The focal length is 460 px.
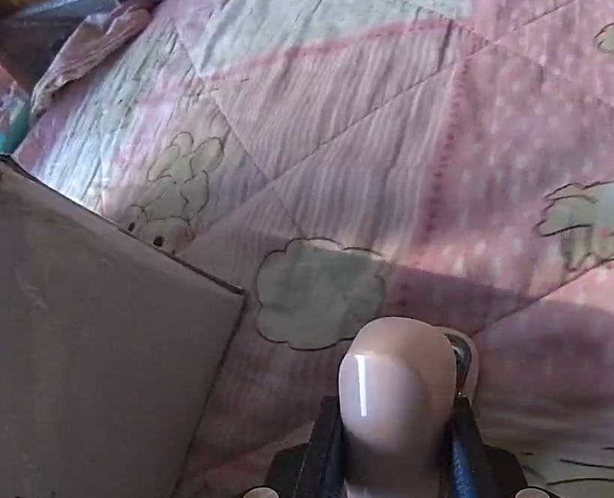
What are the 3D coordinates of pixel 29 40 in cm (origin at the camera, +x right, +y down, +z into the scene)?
(-47.0, -34.7, 60.6)

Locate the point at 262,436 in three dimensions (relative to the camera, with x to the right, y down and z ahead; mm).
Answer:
(-19, 70, 165)

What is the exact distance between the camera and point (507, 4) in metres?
0.188

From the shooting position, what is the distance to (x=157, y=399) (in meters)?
0.168

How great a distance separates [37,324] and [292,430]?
0.316 feet

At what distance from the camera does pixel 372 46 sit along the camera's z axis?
0.225m

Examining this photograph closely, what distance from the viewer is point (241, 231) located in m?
0.219

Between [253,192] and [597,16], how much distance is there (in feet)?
0.597

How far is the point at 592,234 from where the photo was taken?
12.4cm

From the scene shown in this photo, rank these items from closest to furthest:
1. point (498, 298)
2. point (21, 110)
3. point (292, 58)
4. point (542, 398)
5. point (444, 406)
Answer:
point (444, 406) < point (542, 398) < point (498, 298) < point (292, 58) < point (21, 110)

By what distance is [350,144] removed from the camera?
20.1 cm

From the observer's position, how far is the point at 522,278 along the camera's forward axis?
13.2cm

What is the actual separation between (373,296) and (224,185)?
0.118 metres

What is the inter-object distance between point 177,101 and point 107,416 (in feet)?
0.823

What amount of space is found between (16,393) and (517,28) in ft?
0.799

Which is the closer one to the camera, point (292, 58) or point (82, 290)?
point (82, 290)

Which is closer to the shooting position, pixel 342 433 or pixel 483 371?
pixel 342 433

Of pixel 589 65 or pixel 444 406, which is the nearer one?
pixel 444 406

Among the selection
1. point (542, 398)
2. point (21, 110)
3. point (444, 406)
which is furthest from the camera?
point (21, 110)

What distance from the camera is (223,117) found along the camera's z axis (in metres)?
0.279

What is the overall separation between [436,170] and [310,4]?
19.0cm

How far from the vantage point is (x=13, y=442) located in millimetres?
123

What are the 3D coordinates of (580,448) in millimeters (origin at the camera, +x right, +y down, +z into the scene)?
(73, 54, 101)
